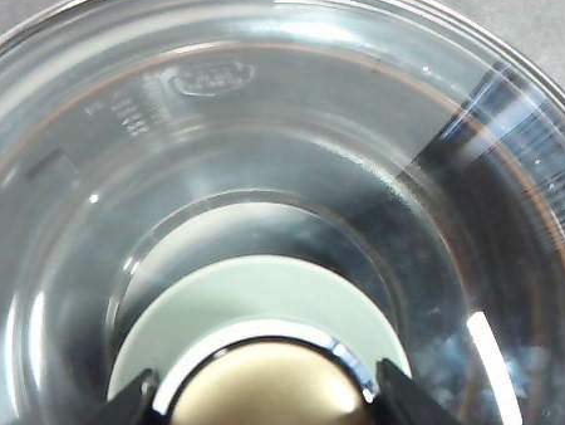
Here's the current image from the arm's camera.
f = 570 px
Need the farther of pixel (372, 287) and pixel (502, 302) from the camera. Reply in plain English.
It would be pixel (372, 287).
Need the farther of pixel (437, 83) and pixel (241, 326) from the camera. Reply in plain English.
It would be pixel (437, 83).
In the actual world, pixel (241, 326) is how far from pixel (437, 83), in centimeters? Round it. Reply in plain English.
Looks like 11 centimeters.
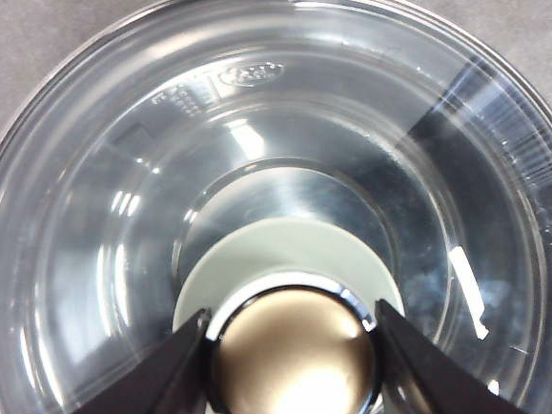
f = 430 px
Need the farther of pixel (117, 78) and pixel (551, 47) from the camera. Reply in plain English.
It would be pixel (551, 47).
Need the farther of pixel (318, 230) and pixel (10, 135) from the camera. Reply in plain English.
It would be pixel (10, 135).
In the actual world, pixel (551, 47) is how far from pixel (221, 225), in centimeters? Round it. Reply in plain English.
Looks like 26 centimeters.
